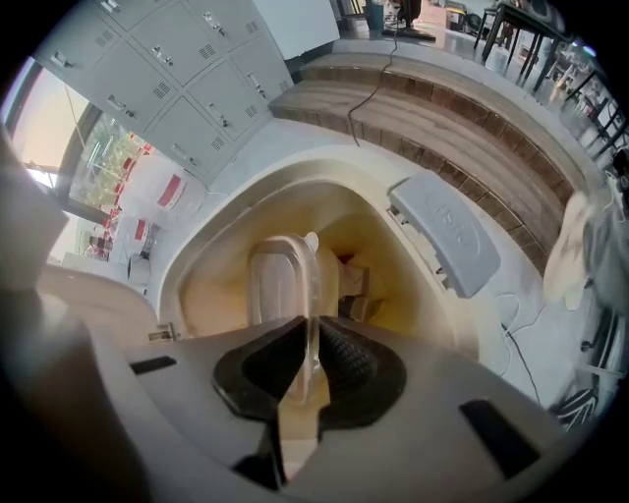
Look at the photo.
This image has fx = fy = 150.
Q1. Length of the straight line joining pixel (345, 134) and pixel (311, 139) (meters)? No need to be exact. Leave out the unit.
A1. 0.17

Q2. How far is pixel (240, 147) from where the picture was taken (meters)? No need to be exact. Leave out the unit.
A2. 0.82

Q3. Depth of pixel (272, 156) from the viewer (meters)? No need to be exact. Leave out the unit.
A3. 0.70

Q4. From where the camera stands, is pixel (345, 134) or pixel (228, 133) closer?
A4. pixel (345, 134)

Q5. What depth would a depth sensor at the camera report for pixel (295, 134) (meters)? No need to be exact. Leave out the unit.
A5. 0.70

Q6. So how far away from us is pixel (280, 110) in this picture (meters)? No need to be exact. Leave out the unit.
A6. 0.71

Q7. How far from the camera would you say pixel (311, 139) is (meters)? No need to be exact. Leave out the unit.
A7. 0.65

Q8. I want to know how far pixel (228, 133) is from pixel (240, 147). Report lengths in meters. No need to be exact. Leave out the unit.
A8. 0.13

